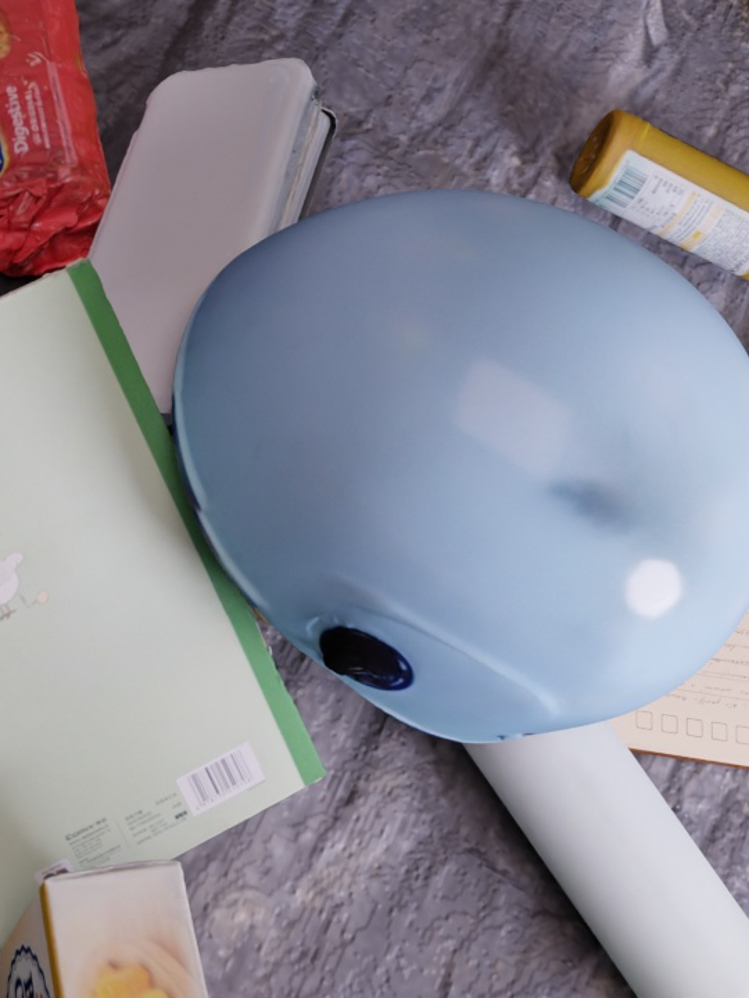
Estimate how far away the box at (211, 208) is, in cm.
61.9
